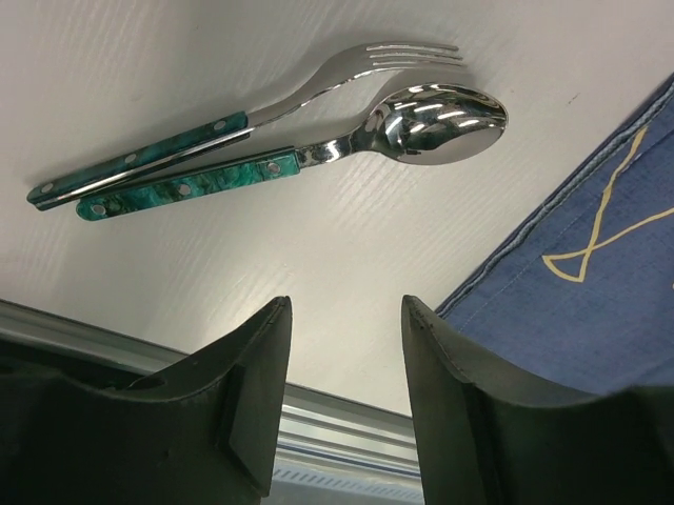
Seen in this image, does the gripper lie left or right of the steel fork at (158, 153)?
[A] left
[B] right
[B]
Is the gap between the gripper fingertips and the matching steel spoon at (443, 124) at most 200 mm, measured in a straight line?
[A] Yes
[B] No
[A]
